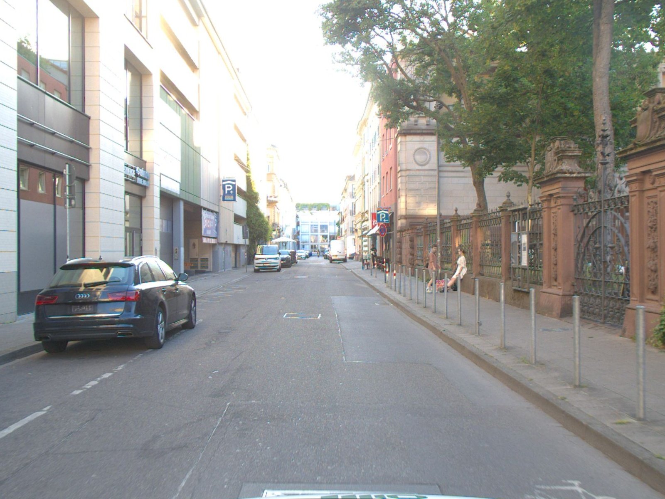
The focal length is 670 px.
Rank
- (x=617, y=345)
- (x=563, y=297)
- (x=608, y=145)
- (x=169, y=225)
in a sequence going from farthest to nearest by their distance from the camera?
1. (x=169, y=225)
2. (x=563, y=297)
3. (x=608, y=145)
4. (x=617, y=345)

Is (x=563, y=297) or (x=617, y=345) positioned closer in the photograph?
(x=617, y=345)

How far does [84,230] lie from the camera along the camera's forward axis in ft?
67.3

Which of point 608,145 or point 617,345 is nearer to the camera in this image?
point 617,345

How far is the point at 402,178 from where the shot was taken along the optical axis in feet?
133

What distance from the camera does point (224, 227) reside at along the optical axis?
158ft

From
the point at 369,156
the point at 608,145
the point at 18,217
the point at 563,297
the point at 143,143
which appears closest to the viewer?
the point at 608,145

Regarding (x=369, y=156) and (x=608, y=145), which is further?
(x=369, y=156)

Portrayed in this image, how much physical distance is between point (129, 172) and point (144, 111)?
4143mm

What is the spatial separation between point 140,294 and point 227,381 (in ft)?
9.75

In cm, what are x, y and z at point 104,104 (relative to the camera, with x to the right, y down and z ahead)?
(-710, -430, 2094)

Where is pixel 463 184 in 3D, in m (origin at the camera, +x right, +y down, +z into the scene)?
(7.99, -3.80, 40.91)

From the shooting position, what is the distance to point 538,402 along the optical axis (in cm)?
715

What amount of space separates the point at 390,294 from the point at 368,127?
43701 mm

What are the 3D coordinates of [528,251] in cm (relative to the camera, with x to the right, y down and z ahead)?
(463, 4, 1584)

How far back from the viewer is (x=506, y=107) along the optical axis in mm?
19855

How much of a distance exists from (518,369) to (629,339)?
2.87 metres

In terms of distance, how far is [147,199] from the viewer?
27.2 meters

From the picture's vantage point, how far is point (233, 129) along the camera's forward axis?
175 feet

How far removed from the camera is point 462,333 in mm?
12269

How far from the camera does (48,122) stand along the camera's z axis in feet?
57.6

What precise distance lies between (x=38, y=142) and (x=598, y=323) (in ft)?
44.6

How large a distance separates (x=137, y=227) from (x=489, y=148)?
14.3 m
